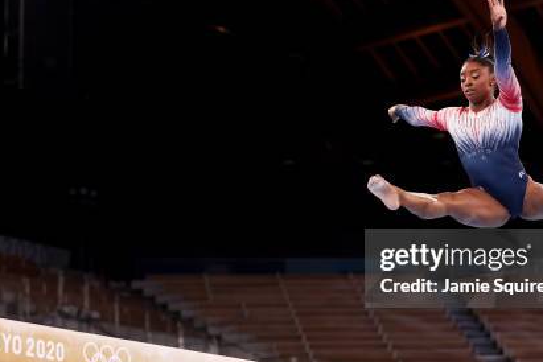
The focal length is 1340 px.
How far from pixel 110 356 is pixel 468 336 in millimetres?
17570

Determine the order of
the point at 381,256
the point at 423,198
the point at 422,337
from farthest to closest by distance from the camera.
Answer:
the point at 422,337 > the point at 381,256 > the point at 423,198

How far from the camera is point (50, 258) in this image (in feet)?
89.3

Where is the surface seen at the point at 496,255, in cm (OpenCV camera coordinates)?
(201, 67, 1198)

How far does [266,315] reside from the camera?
84.1ft

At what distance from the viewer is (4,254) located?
25960 millimetres

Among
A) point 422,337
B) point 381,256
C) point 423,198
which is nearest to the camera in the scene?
point 423,198

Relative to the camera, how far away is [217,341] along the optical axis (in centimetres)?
2441

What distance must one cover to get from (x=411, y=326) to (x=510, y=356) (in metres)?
2.00

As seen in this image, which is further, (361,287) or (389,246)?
(361,287)

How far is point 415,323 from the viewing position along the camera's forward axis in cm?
2509

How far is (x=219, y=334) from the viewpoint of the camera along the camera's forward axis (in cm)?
2498

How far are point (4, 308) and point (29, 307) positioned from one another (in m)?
0.66

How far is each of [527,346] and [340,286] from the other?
14.1 feet

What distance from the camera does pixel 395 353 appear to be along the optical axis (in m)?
24.1

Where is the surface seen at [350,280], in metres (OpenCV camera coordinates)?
(1.60, 2.01, 26.95)

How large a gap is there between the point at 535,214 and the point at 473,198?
1.84ft

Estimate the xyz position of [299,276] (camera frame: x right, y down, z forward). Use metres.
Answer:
(0.56, 1.95, 27.22)

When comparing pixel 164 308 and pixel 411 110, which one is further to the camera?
pixel 164 308

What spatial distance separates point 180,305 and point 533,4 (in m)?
8.91

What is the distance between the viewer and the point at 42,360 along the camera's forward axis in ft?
25.1

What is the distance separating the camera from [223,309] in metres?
25.8
